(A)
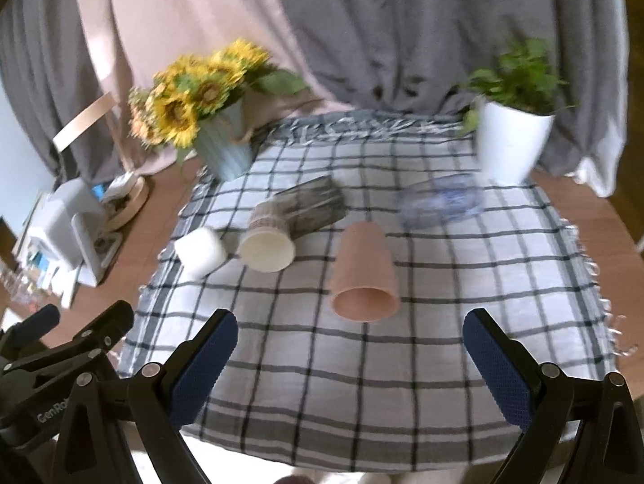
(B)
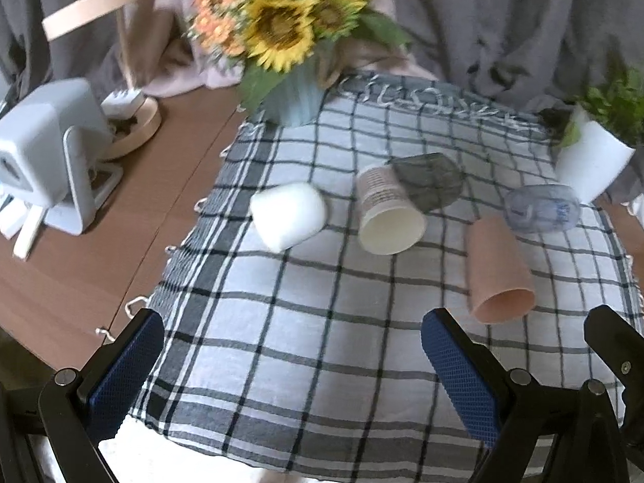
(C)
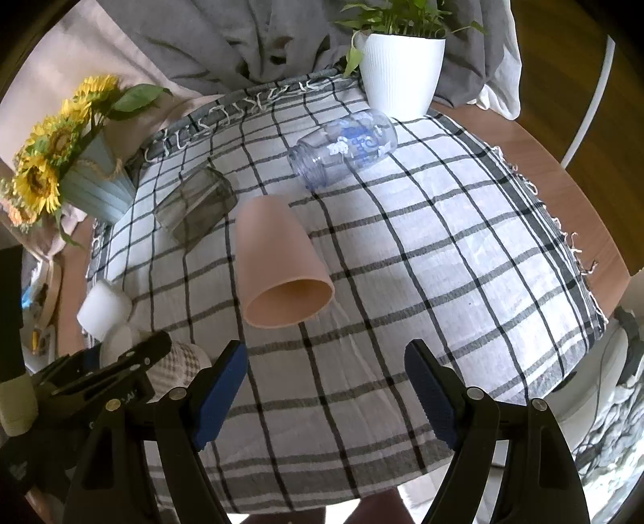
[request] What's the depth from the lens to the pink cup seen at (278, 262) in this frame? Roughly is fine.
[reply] 175 mm
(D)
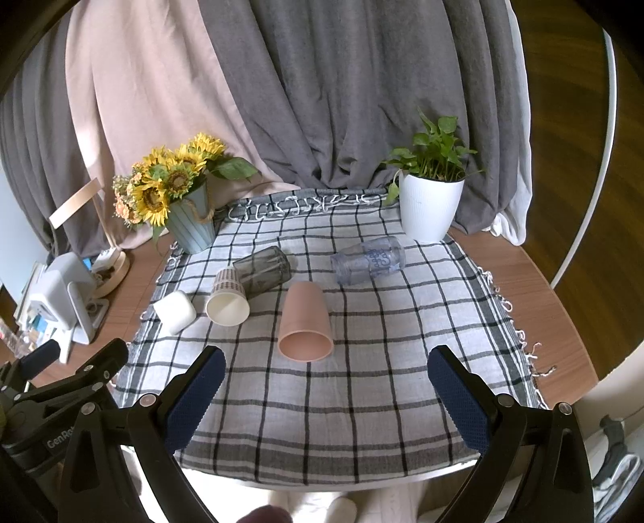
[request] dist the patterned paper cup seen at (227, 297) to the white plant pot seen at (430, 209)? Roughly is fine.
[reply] 413 mm
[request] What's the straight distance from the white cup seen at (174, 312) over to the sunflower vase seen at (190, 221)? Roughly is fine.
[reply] 238 mm
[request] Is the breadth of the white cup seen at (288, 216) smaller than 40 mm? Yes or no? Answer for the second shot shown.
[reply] no
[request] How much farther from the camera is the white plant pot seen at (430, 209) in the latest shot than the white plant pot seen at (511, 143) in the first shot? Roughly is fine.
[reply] 65 mm
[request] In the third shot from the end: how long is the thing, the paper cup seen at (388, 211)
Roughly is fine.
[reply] 107 mm
